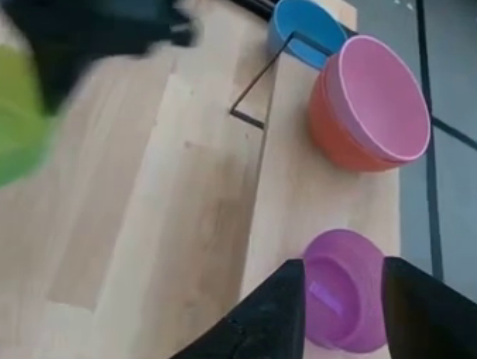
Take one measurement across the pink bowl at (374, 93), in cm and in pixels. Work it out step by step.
Physical span ≈ 14.6 cm
Opposite edges: (339, 53), (423, 152)
Span in the image = √((423 - 339)² + (152 - 53)²) = 130 px
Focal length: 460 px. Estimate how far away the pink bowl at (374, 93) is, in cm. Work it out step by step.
Distance from the camera = focal length × physical span / span in the image = 460 × 14.6 / 130 = 51.7 cm
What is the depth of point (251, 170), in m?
0.668
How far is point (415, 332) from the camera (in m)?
0.082
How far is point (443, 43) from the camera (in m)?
2.965
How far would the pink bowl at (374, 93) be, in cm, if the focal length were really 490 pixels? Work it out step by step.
Distance from the camera = focal length × physical span / span in the image = 490 × 14.6 / 130 = 55.0 cm
